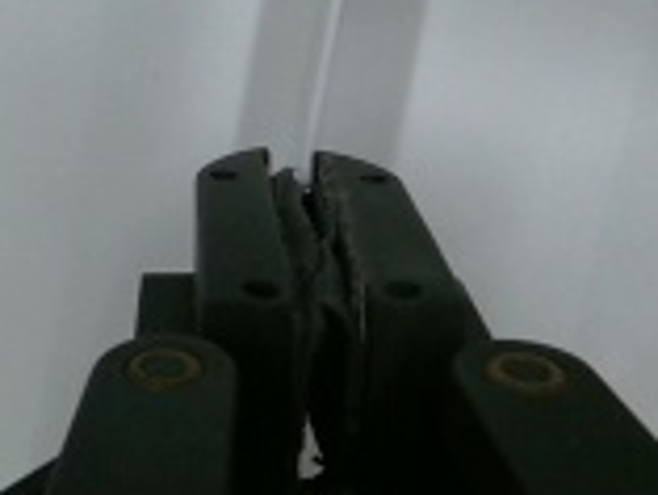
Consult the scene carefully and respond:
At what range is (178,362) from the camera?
0.07 m

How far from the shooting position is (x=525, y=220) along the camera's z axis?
0.410ft

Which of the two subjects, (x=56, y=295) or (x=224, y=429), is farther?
(x=56, y=295)

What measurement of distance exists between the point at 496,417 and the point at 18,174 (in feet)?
0.27

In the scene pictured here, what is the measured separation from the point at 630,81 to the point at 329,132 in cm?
4.0

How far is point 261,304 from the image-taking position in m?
0.08

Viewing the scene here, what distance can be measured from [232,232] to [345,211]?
12 mm

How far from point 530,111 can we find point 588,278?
0.02 meters

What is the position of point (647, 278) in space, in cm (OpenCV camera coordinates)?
(4.1, 0.4, 12.6)

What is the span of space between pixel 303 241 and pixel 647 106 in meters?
0.06

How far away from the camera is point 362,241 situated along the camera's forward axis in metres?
0.09

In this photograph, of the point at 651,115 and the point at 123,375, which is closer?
the point at 123,375

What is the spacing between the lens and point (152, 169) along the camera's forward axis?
0.12 meters

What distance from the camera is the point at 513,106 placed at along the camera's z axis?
123mm

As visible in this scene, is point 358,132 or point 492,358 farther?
point 358,132

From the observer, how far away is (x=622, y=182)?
0.408 ft

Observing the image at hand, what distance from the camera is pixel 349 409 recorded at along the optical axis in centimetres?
8.3

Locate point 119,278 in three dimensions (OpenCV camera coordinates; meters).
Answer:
(-0.030, 0.004, 0.127)

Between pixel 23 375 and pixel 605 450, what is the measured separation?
88mm

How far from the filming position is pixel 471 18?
0.397ft

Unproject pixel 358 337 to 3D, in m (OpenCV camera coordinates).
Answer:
(0.002, 0.008, 0.082)
